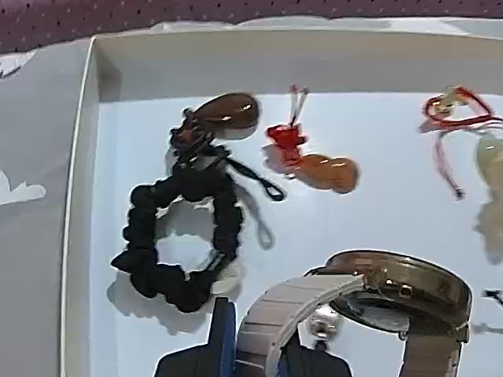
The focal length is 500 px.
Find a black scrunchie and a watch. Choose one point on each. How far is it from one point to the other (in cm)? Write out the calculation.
Black scrunchie: pixel (182, 290), depth ~ 22.0 cm
Watch: pixel (411, 297), depth ~ 11.9 cm
Offset in the image plane ~ 7.3 cm
Depth offset = 22.0 - 11.9 = 10.1 cm
Total distance = sqrt(offset in the image plane**2 + depth offset**2) = sqrt(7.3**2 + 10.1**2) = 12.5 cm
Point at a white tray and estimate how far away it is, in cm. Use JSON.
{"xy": [370, 85], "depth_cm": 31.2}
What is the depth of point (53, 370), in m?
0.206
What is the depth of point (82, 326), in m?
0.210
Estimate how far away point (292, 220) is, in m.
0.258
